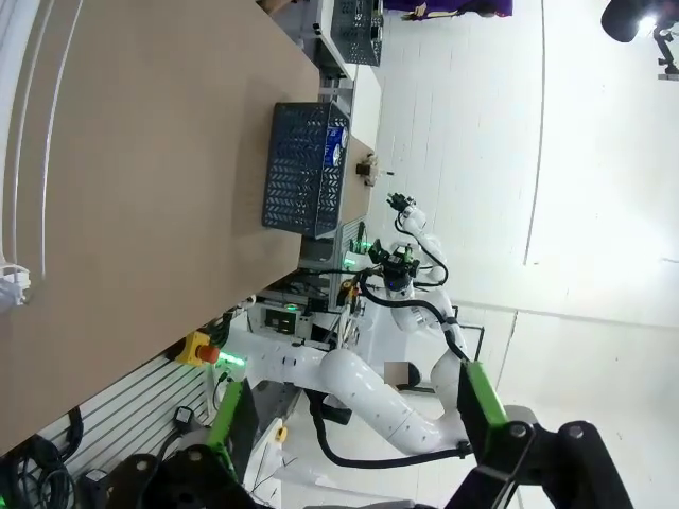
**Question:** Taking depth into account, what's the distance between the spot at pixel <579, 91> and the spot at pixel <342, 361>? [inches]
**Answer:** 185.4 inches

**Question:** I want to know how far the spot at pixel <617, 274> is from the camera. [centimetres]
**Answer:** 391.4 centimetres

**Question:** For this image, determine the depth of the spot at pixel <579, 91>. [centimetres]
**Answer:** 372.7 centimetres

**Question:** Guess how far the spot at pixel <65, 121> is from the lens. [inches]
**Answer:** 11.0 inches

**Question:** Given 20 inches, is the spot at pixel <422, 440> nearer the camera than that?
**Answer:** no

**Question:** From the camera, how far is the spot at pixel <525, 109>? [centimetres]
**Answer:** 395.6 centimetres

